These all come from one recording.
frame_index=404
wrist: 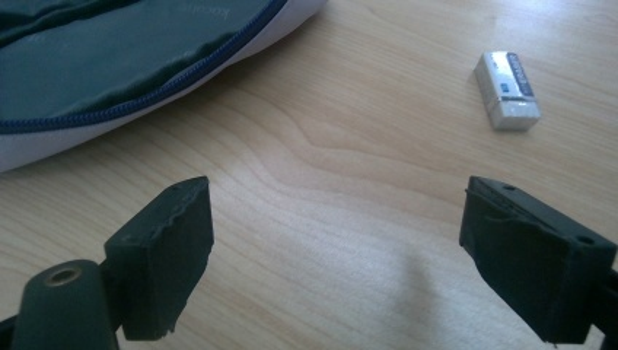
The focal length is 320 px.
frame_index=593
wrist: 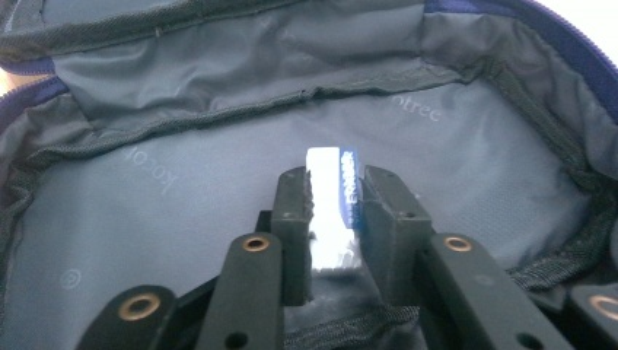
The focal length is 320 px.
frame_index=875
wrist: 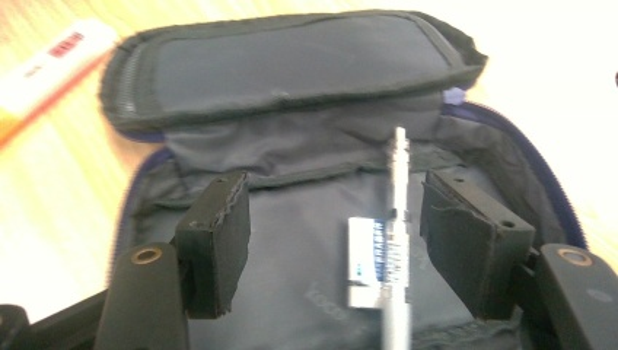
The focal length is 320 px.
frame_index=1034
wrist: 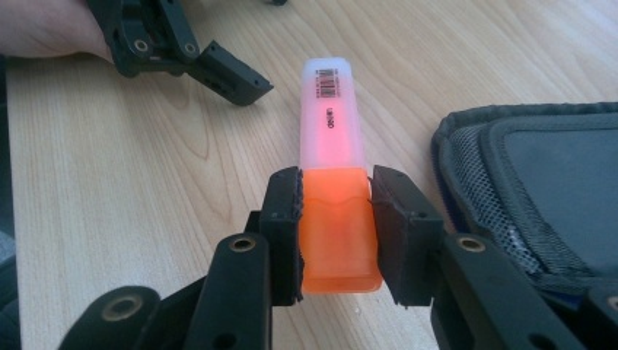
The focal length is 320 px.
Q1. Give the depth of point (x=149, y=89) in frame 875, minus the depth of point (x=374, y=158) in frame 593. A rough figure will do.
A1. 5 cm

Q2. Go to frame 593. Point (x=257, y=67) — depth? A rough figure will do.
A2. 14 cm

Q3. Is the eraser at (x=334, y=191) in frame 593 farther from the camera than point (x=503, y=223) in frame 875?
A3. yes

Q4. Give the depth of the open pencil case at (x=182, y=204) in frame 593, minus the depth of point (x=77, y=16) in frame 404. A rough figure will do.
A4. -7 cm

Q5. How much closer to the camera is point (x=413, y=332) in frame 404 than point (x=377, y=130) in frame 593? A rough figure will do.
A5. 2 cm

